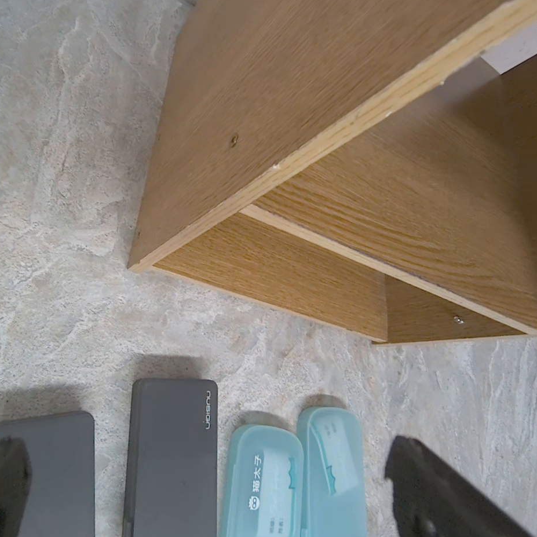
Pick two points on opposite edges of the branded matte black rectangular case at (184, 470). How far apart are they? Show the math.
Physical size ≈ 7.0 cm
Edge pixels: (127, 470), (216, 470)
Apparent size = 216 - 127 = 89 px
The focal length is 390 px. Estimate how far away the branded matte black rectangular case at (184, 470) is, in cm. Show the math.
Distance = focal length · physical size / apparent size = 390 · 7.0 / 89 = 30.7 cm
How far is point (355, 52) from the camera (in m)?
0.14
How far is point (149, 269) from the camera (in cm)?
33.9
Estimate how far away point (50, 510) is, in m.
0.24
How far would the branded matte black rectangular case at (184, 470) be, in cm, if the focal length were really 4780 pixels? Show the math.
Distance = focal length · physical size / apparent size = 4780 · 7.0 / 89 = 376.0 cm
